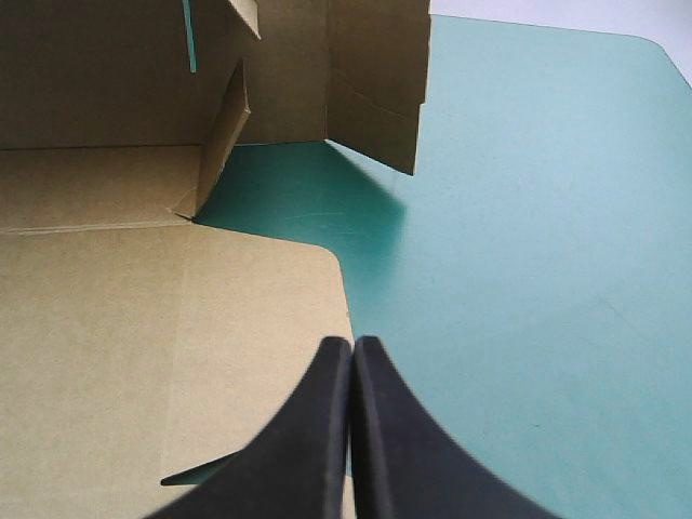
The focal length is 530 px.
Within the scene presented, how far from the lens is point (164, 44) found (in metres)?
0.331

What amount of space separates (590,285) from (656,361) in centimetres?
5.5

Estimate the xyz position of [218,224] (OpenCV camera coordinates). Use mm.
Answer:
(-80, -6, 339)

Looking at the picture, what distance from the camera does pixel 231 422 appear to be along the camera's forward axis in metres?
0.247

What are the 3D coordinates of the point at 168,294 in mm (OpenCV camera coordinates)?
(-97, 33, 294)

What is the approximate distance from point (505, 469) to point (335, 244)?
15.6 cm

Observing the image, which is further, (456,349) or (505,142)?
(505,142)

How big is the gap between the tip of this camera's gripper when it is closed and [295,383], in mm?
148

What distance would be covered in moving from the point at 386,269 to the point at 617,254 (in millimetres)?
153

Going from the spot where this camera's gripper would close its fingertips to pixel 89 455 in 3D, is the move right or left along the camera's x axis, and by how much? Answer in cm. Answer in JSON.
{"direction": "left", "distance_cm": 11.1}

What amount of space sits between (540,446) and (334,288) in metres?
0.131

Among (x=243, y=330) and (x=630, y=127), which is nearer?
(x=243, y=330)

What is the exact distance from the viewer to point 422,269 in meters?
0.326

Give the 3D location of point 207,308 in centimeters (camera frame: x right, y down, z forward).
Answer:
(-7.5, 4.0, 29.0)

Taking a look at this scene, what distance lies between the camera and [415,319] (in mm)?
299

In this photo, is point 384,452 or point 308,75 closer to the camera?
point 384,452

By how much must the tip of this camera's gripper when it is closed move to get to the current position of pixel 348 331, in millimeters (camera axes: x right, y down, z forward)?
(1, 20, 165)

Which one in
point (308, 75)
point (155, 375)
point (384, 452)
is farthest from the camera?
point (308, 75)

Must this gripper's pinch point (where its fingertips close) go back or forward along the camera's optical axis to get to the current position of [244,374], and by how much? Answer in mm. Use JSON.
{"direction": "forward", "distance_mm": 142}

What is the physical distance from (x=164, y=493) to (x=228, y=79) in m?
0.250

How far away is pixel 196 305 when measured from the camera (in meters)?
0.291

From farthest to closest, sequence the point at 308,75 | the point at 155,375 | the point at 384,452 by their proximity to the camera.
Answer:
the point at 308,75
the point at 155,375
the point at 384,452

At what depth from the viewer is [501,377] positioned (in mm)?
278

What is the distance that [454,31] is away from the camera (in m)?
0.572

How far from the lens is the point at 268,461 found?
7.2cm

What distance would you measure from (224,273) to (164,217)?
6.1 cm

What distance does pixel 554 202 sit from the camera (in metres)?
0.380
